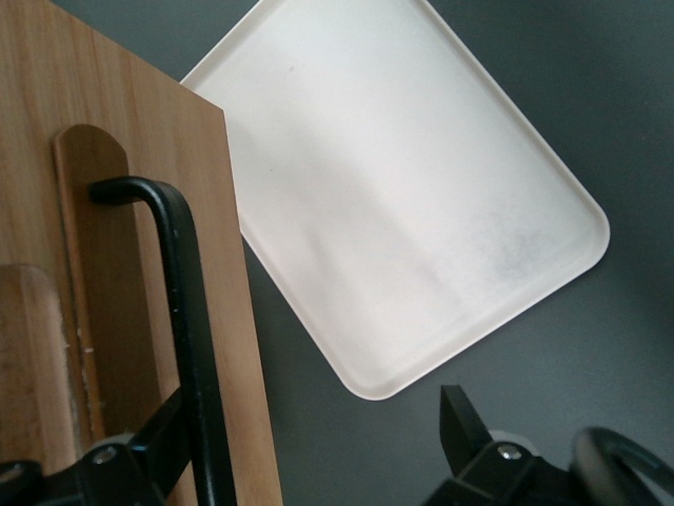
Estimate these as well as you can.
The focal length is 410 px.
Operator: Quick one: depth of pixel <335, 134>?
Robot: 38.9 centimeters.
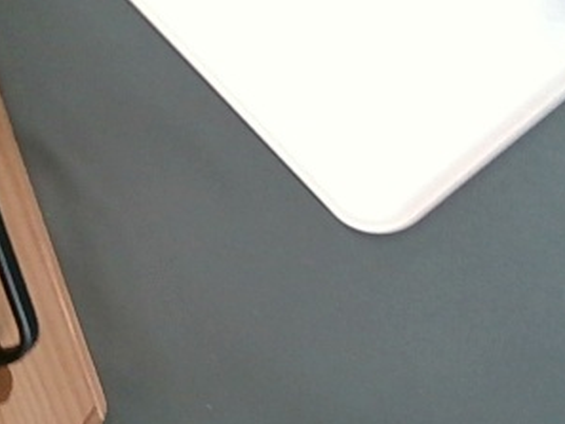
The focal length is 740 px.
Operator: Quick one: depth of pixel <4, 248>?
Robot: 35.6 centimeters.
